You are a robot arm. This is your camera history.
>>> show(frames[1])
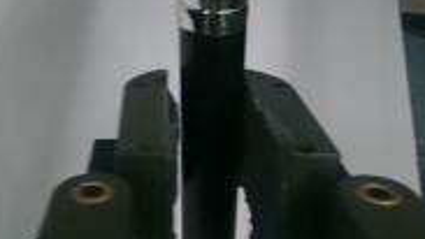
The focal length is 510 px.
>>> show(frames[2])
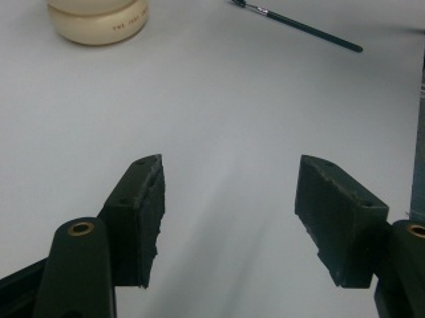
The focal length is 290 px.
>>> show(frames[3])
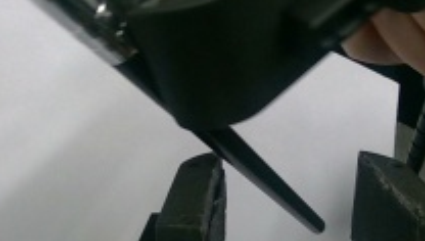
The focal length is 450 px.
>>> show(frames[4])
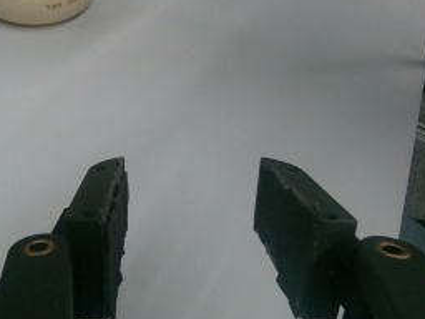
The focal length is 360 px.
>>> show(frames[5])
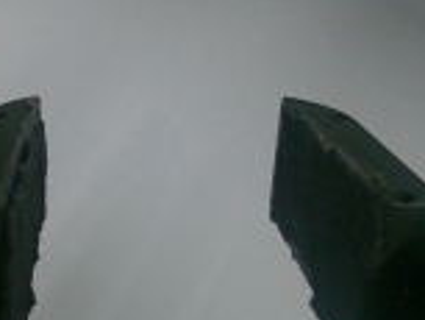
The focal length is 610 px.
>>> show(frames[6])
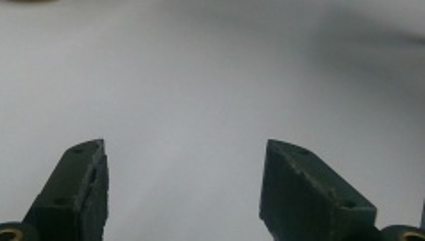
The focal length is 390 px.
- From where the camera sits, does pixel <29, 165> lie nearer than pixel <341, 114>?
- Yes
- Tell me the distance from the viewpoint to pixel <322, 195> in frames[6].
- 7.8 cm
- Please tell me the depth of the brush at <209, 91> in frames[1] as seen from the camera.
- 9.1 cm
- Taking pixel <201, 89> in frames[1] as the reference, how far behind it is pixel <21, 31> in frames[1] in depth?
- 12.0 cm
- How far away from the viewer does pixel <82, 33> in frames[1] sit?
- 21.5 cm
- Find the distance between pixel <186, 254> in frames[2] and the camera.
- 18.5 cm
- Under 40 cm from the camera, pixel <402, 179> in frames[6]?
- Yes
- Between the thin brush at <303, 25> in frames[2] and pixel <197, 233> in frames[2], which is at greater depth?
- The thin brush at <303, 25> in frames[2]
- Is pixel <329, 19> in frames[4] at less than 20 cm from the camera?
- No
